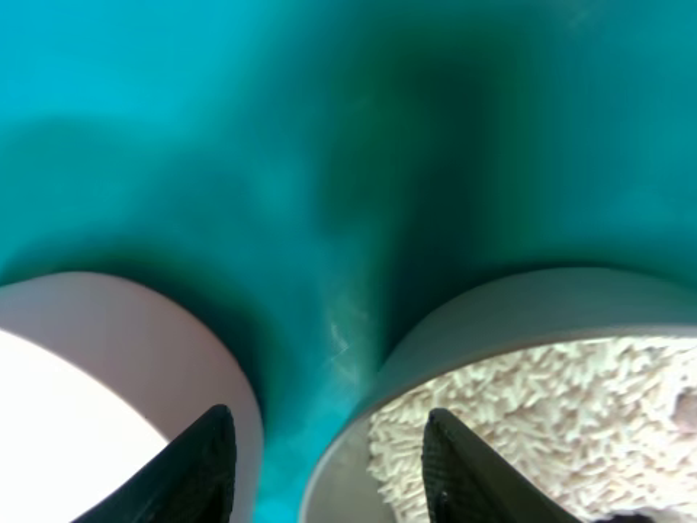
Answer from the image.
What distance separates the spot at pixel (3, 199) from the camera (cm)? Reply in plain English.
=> Along the camera's viewing axis, the spot at pixel (3, 199) is 14.0 centimeters out.
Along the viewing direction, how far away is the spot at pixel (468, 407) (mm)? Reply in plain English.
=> From the lens, the spot at pixel (468, 407) is about 116 millimeters away.
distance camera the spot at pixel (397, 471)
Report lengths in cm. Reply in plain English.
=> Seen from the camera, the spot at pixel (397, 471) lies at a depth of 12.3 centimeters.
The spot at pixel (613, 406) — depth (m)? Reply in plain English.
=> The camera is separated from the spot at pixel (613, 406) by 0.113 meters.
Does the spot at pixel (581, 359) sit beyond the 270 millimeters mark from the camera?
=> no
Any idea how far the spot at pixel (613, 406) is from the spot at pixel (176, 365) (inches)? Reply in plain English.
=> The spot at pixel (613, 406) and the spot at pixel (176, 365) are 4.2 inches apart.
